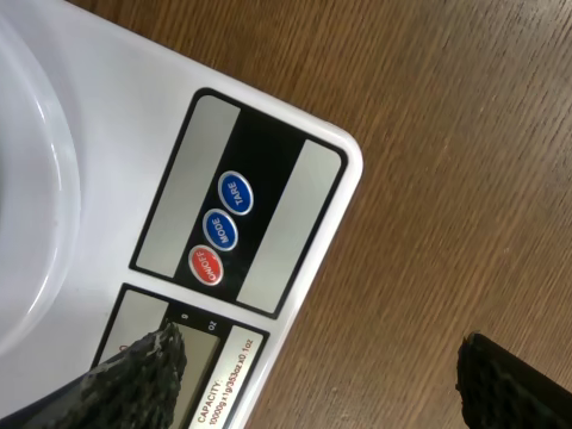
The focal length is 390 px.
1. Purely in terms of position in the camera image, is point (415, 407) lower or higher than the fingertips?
lower
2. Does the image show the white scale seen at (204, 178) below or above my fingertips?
above
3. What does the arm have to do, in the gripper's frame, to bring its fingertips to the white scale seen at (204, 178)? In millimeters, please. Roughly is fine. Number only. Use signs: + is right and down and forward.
-42, -26, 53
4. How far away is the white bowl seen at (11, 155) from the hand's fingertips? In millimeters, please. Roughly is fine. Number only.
106
